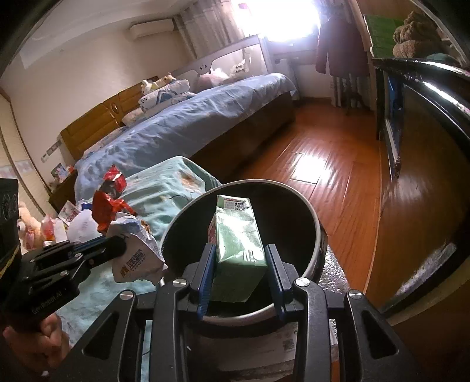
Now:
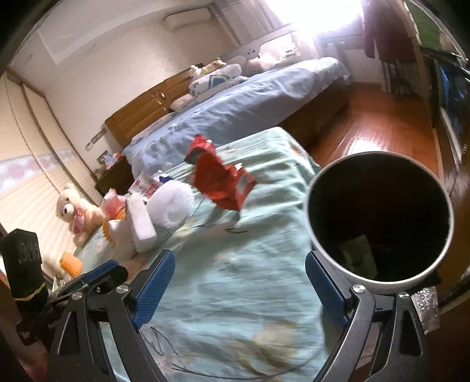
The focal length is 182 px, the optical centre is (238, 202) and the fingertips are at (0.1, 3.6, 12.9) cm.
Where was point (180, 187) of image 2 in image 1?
[88, 217]
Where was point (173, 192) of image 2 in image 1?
[84, 221]
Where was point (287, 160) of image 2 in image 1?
[163, 194]
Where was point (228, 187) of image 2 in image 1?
[110, 220]
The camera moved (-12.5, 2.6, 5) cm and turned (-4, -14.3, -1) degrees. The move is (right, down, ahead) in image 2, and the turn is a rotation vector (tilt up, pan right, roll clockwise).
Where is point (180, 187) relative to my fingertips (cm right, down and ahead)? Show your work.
Match in image 1: (88, 217)
Lens distortion: too large to triangulate
Depth by eye ≈ 27.4 cm
Right of the camera ≈ -9.0 cm
Down from the camera ≈ -2.2 cm
From the fingertips = (right, down, depth) − fingertips = (-9.0, -2.2, 27.4) − (0.1, 3.6, 12.9) = (-9.1, -5.8, 14.5) cm
Would the fingertips close on that exact spot? no
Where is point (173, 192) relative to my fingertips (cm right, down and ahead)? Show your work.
Match in image 1: (84, 221)
Lens distortion: too large to triangulate
Depth by eye ≈ 26.6 cm
Right of the camera ≈ -9.9 cm
Down from the camera ≈ -1.5 cm
From the fingertips = (right, down, depth) − fingertips = (-9.9, -1.5, 26.6) − (0.1, 3.6, 12.9) = (-10.0, -5.1, 13.7) cm
Would the fingertips close on that exact spot? no
